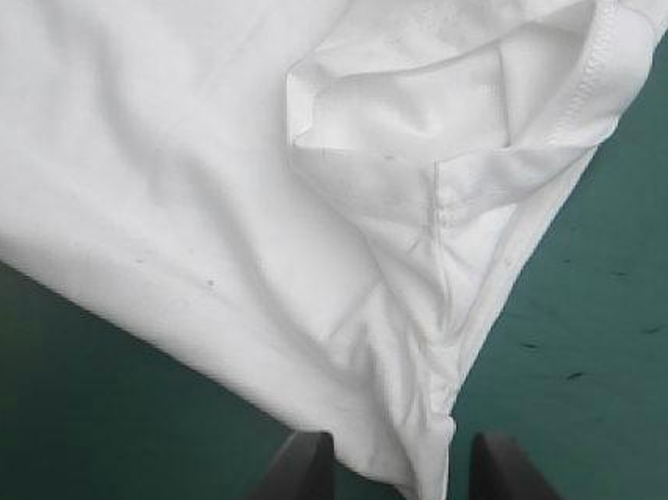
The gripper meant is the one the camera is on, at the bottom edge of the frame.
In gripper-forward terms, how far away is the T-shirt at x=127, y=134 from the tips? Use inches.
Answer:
About 7.7 inches, forward only.
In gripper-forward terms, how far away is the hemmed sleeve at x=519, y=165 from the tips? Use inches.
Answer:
About 6.5 inches, forward only.
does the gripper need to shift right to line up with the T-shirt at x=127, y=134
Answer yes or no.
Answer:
no
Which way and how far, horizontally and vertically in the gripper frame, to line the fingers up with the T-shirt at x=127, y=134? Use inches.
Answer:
The alignment correction needed for the T-shirt at x=127, y=134 in the end effector's frame is 4.1 inches left and 0.9 inches up.
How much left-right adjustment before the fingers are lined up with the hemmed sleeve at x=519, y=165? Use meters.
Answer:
Roughly 0.043 meters right for the hemmed sleeve at x=519, y=165.
